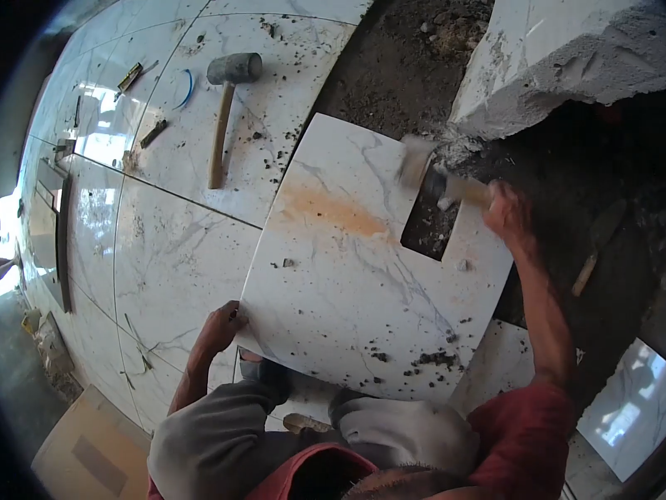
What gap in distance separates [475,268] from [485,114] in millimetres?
301

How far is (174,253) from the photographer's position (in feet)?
1.824

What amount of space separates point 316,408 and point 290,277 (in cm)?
38.4

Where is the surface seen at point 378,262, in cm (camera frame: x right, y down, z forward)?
(8.4, 2.3, 46.4)

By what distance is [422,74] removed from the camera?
424mm

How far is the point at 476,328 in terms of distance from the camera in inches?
17.91

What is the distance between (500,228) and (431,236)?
15.3cm

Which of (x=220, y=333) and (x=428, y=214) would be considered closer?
(x=220, y=333)

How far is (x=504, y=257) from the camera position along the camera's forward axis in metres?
0.443

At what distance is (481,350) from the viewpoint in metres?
0.504

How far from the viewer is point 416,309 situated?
1.517 ft

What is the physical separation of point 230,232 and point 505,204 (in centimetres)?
53.0

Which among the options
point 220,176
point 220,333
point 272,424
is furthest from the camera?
point 272,424

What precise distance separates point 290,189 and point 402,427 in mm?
422

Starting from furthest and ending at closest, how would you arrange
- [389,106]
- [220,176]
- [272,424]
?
[272,424]
[220,176]
[389,106]

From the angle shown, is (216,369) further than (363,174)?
Yes

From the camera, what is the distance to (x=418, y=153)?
375 millimetres

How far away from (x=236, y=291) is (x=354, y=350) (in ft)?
0.947

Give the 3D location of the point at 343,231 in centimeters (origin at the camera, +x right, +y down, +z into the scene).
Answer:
(1.9, -3.4, 46.6)

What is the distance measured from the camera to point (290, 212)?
0.474 meters

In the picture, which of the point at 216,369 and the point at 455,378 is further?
the point at 216,369

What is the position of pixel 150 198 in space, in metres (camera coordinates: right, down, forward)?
(-0.487, -0.138, 0.541)

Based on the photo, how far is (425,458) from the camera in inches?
6.37
